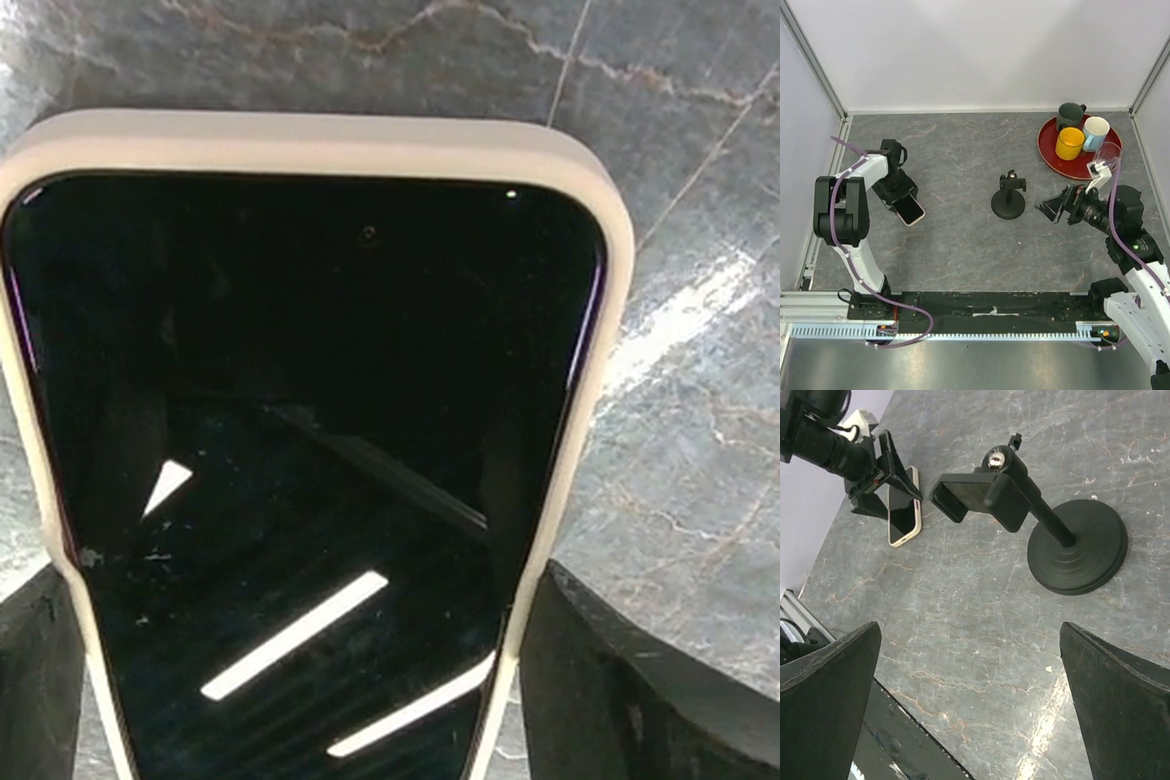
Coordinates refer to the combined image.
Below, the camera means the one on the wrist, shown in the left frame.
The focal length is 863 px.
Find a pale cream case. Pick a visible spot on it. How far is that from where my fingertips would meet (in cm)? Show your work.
Where the fingertips would meet: pixel (311, 583), depth ~ 14.9 cm
Pale cream case: pixel (296, 477), depth ~ 12.1 cm
Ahead = object depth - fingertip depth = 12.1 - 14.9 = -2.8 cm
Right of the fingertips ~ -0.2 cm
Down from the fingertips ~ -1.9 cm
Distance = sqrt(ahead**2 + right**2 + down**2) = sqrt((-2.8)**2 + (-0.2)**2 + (-1.9)**2) = 3.4 cm
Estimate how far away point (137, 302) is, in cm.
10.2
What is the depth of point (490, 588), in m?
0.137
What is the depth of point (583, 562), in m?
0.154
